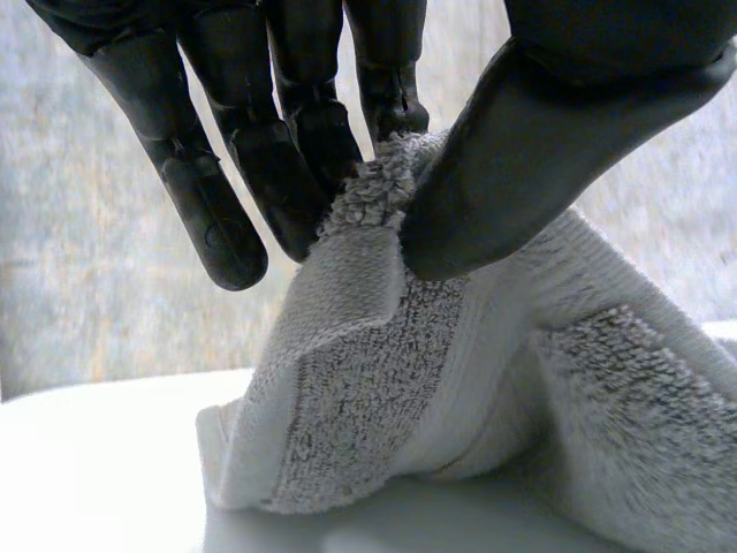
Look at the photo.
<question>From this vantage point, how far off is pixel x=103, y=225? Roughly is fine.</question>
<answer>About 484 millimetres</answer>
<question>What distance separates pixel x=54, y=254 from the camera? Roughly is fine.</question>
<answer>About 475 millimetres</answer>
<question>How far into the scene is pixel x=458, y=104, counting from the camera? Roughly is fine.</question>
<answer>About 580 millimetres</answer>
